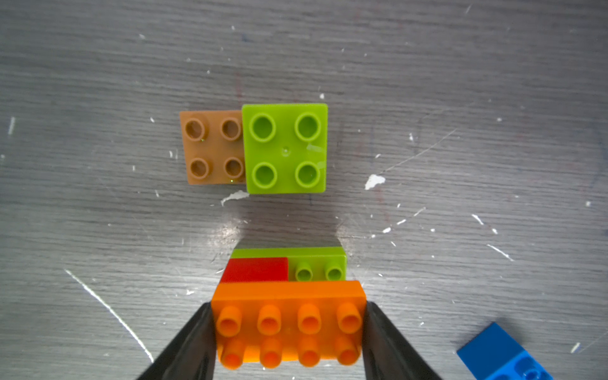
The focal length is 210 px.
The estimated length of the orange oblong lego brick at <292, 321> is 57 mm.
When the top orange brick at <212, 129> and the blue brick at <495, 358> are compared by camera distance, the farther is the blue brick.
